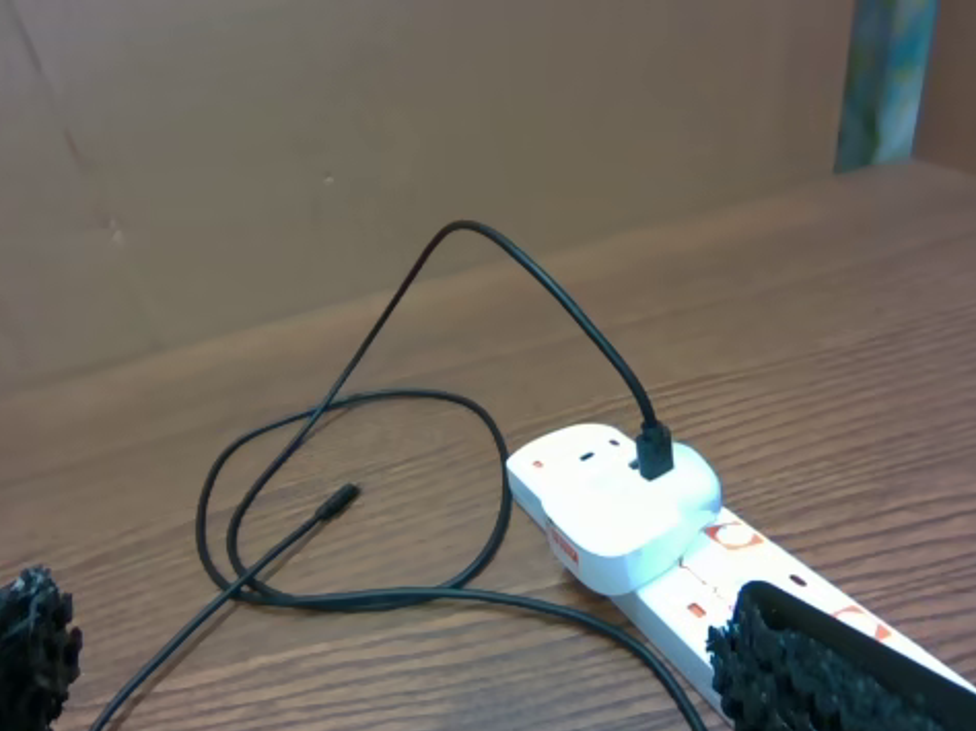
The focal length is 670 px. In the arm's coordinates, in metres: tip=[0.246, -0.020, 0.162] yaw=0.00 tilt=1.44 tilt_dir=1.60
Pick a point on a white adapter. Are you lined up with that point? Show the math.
White adapter: pixel (610, 495)
Where the gripper would land, going straight down: below the picture
Gap right in the picture: about 0.056 m
Gap up in the picture: about 0.142 m
Picture right, in the arm's axes = (cos(yaw), sin(yaw)) = (cos(0.00), sin(0.00)) = (1.000, 0.000)
Picture up, in the arm's axes = (-sin(yaw), cos(yaw)) = (0.000, 1.000)
Move = gap right * picture right + gap up * picture up = 0.056 * (1.000, 0.000) + 0.142 * (0.000, 1.000) = (0.056, 0.142) m
Target = tip + move = (0.246, -0.020) + (0.056, 0.142) = (0.302, 0.122) m
Distance to move = sqrt(0.056^2 + 0.142^2) = 0.153 m
Lined up (within 0.02 m)? 0.153 >= 0.02, so no
